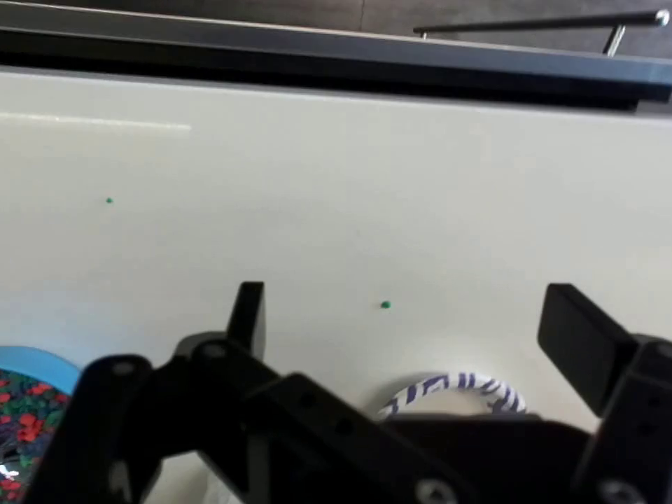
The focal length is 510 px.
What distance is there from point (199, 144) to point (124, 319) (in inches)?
5.73

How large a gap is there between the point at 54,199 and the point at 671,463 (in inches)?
14.17

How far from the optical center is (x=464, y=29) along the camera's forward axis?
86.2cm

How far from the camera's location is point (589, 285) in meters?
0.453

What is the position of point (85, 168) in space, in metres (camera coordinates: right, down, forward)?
(-0.168, -0.056, 0.334)

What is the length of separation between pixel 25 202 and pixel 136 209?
72 millimetres

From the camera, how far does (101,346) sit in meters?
0.384

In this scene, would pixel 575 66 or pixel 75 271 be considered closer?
pixel 75 271

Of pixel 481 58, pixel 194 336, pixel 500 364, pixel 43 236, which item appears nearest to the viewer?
pixel 194 336

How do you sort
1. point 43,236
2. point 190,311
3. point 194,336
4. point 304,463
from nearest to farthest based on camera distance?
point 304,463, point 194,336, point 43,236, point 190,311

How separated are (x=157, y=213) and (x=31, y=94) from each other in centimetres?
10.6

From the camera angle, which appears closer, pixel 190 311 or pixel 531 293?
pixel 190 311

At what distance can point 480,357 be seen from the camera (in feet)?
1.505

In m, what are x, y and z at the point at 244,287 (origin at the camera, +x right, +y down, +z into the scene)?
(-0.027, 0.010, 0.150)

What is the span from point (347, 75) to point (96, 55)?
0.607ft

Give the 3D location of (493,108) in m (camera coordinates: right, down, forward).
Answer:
(0.113, -0.104, 0.381)

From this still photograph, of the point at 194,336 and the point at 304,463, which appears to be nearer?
the point at 304,463

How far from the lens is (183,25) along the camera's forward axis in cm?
36.3

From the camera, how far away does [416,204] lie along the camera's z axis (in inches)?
15.42

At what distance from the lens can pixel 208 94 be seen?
333 mm

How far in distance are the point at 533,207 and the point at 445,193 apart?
7.6 centimetres

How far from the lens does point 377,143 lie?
369mm

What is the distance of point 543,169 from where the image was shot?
404 mm
